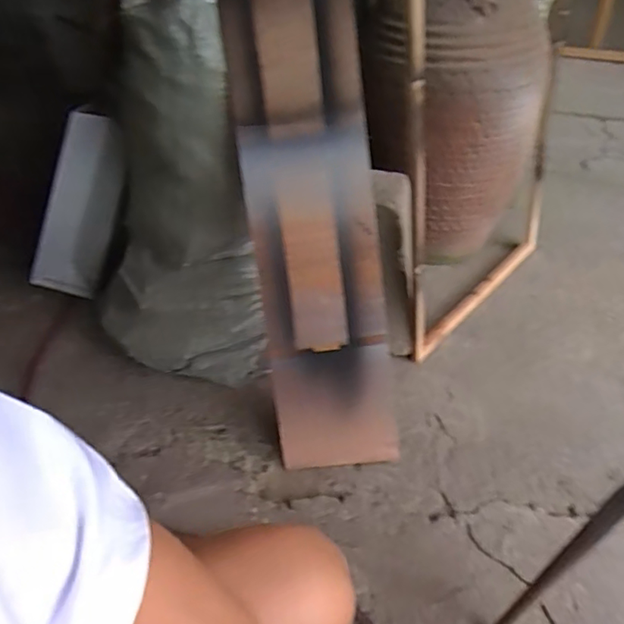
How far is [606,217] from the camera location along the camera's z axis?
1344 millimetres

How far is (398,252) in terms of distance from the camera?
3.065ft

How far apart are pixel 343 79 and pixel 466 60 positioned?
0.287m

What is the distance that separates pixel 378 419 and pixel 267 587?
49.8 cm

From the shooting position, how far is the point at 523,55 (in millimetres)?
906

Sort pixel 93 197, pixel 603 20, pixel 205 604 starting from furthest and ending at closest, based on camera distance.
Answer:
1. pixel 603 20
2. pixel 93 197
3. pixel 205 604

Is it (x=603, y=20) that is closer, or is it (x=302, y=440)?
(x=302, y=440)

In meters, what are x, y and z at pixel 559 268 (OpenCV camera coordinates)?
(0.564, -0.100, 1.207)

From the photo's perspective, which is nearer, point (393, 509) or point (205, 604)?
point (205, 604)

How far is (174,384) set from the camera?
1.020 meters

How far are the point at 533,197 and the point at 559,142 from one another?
0.612m

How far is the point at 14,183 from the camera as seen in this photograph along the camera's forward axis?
147.0 centimetres

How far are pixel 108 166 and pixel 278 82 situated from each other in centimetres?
46.9

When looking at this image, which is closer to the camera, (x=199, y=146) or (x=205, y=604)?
(x=205, y=604)

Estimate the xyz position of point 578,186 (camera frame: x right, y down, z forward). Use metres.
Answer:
(0.740, -0.347, 1.456)

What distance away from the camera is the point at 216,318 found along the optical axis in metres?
1.016

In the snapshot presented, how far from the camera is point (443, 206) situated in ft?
3.560

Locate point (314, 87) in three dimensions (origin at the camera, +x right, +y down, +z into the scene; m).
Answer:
(0.003, -0.310, 0.740)

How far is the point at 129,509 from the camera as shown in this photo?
14.28 inches

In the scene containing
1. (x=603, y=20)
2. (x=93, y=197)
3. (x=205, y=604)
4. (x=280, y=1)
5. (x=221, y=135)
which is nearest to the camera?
(x=205, y=604)

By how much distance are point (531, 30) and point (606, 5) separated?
1783 millimetres

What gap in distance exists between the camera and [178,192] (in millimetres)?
904

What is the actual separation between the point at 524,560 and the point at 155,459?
1.877 ft
